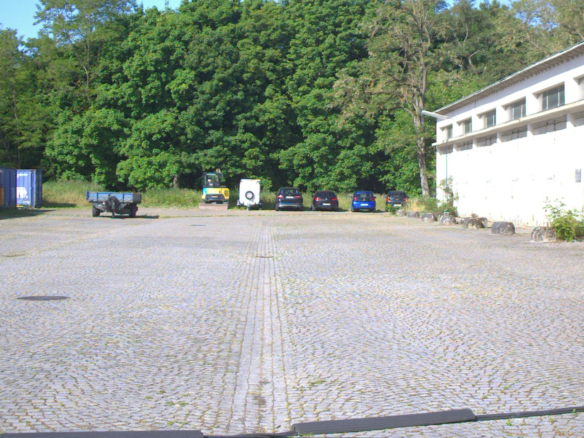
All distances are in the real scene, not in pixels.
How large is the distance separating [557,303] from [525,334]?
10.6ft

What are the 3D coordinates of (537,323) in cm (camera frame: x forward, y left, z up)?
(1364, -268, -113)

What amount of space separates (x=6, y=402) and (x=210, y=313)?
21.4ft

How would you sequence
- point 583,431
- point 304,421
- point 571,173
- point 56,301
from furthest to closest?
1. point 571,173
2. point 56,301
3. point 304,421
4. point 583,431

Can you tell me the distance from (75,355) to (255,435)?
3479 mm

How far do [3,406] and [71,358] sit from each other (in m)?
2.36

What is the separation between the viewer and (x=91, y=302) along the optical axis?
53.6ft

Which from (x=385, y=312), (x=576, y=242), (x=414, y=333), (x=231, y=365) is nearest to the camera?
(x=231, y=365)

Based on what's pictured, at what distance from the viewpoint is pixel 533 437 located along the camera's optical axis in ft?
25.4

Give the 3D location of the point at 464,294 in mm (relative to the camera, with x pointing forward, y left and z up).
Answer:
(17554, -2418, -1050)

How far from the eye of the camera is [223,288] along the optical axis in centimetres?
1878

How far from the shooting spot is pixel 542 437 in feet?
25.4

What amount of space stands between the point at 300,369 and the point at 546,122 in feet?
114

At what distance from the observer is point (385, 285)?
64.6 feet

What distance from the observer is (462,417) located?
8087 millimetres

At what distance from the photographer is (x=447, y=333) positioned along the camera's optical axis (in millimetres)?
12988

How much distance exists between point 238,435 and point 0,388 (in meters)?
2.14

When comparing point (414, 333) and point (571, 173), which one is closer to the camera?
point (414, 333)

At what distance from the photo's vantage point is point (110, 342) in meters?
12.1

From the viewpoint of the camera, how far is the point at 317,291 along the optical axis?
18.5 metres

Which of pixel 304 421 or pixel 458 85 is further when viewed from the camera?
pixel 458 85

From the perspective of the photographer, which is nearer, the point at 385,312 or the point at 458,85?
the point at 385,312

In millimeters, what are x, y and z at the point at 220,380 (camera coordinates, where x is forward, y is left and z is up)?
(10036, 576, -1285)
